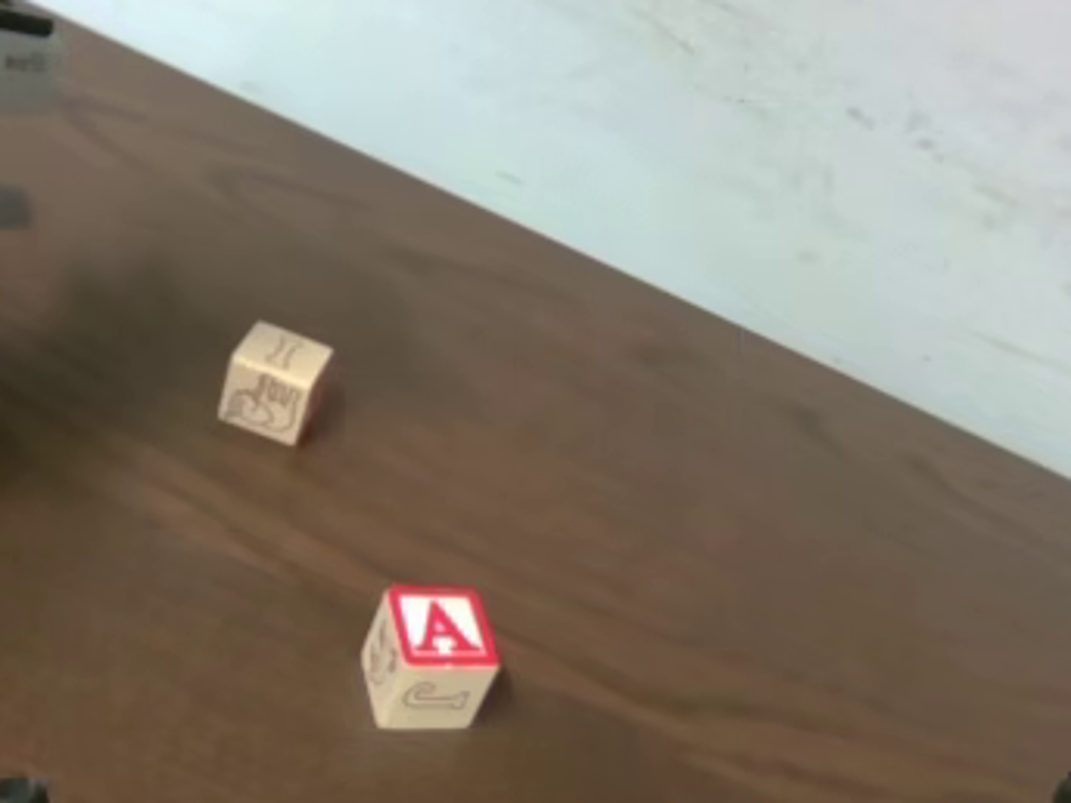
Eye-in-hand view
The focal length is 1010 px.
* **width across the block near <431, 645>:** 1.6in
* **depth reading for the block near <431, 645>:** 11.3in
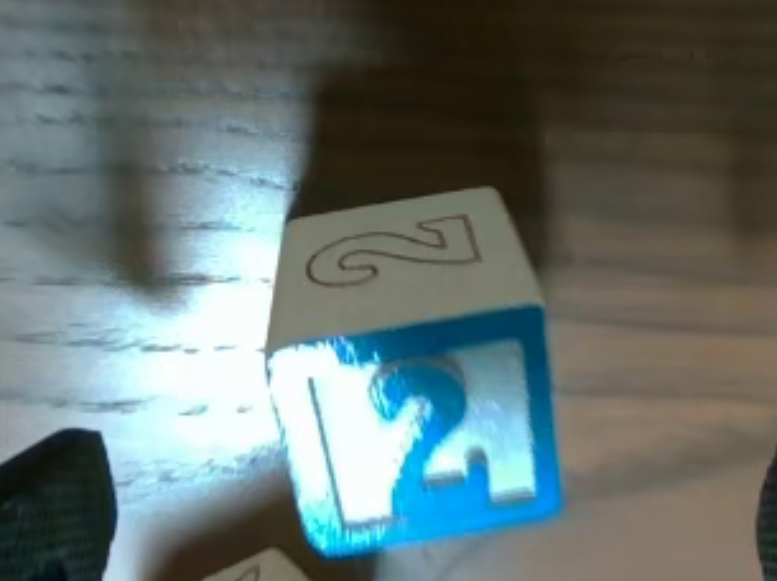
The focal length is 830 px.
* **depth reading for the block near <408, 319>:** 3.3in
